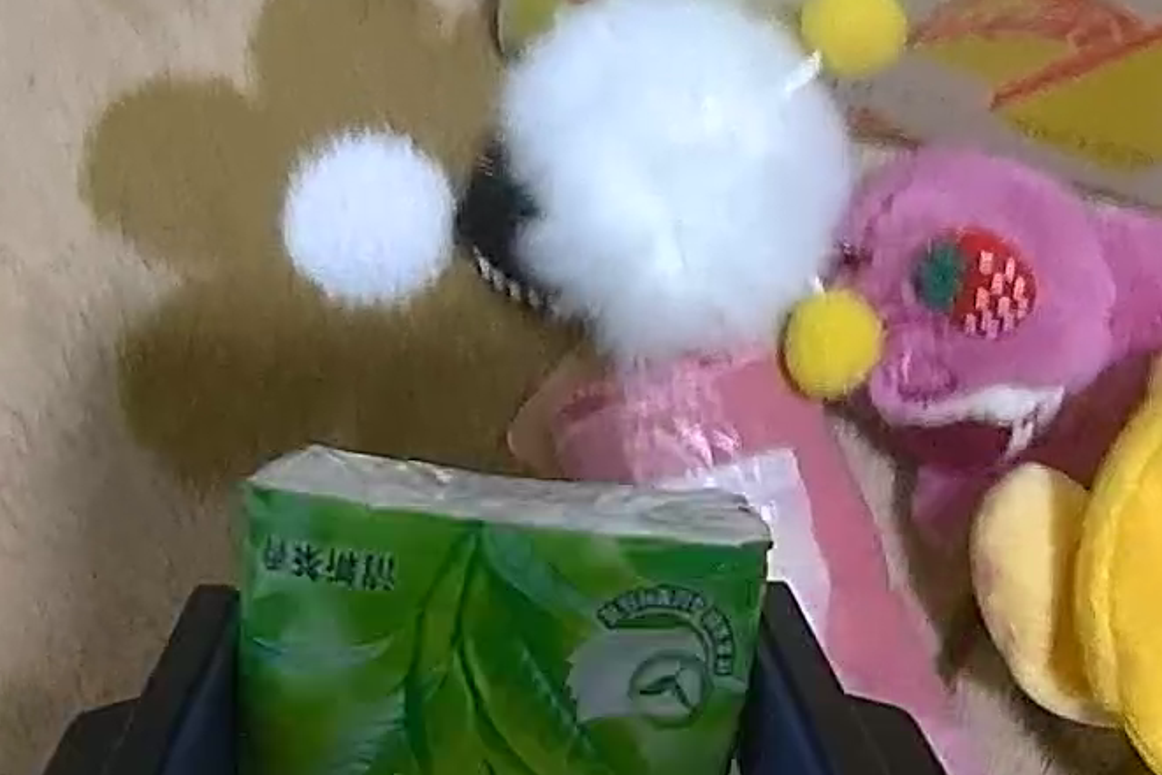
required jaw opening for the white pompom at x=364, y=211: 3.1 cm
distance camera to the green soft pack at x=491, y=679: 10.1 cm
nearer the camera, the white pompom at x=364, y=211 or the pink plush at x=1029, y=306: The pink plush
